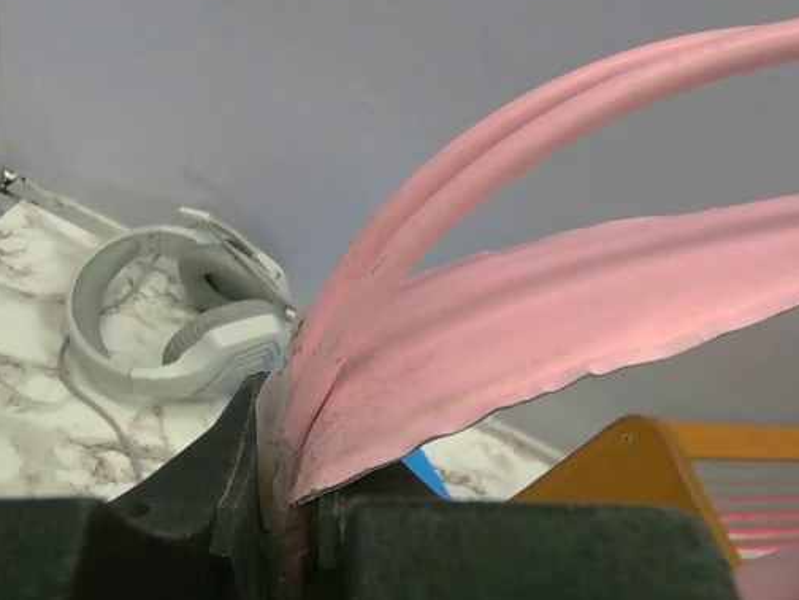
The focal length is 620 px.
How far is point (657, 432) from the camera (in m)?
0.32
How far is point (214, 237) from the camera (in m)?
0.61
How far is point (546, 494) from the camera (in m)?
0.39
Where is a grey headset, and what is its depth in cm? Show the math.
Location: (237, 288)
Edges: (75, 357), (281, 269)
Size in pixels = sqrt((281 - 75)^2 + (357 - 269)^2) = 224 px
True size: about 20.5 cm
Depth = focal length * true size / size in pixels = 620 * 20.5 / 224 = 56.7 cm
